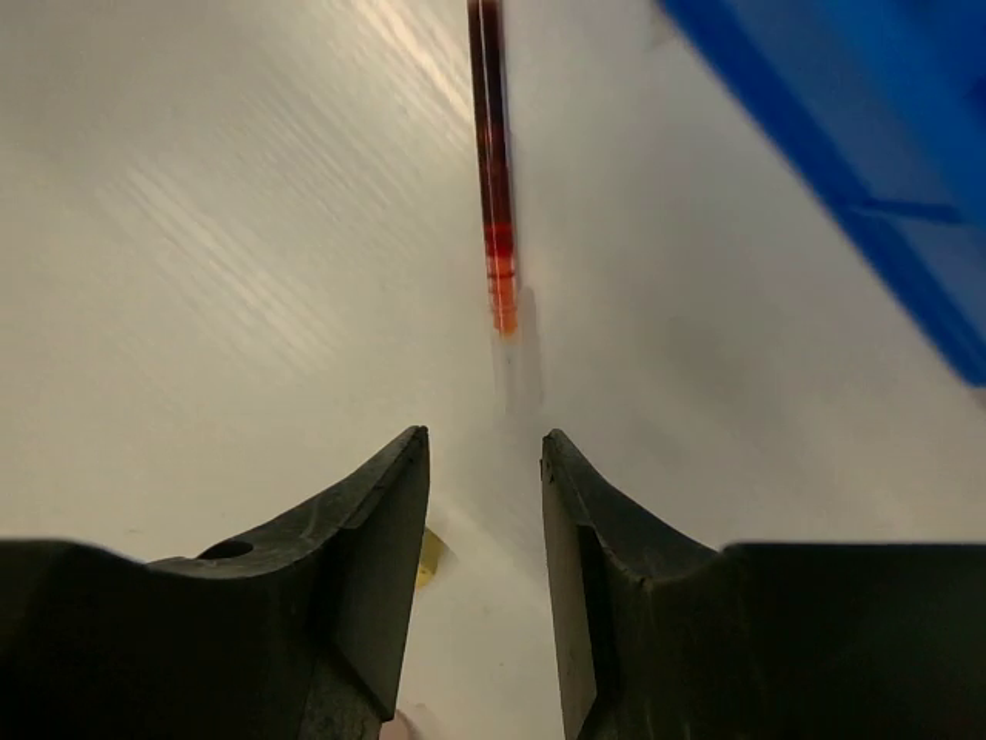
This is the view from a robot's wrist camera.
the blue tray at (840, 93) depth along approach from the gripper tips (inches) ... 2.4
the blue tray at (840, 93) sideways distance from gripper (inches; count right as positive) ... +3.4
